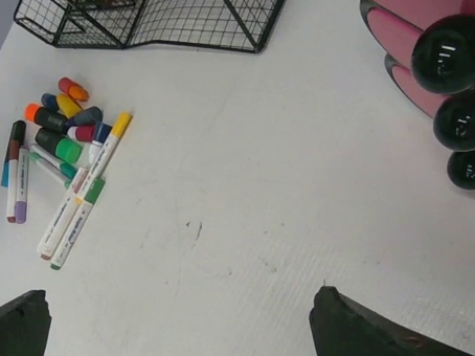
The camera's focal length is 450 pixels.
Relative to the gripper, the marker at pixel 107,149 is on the left.
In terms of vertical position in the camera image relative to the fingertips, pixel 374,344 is further down.
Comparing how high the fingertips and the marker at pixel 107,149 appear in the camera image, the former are lower.
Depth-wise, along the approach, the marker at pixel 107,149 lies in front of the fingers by 345 millimetres.
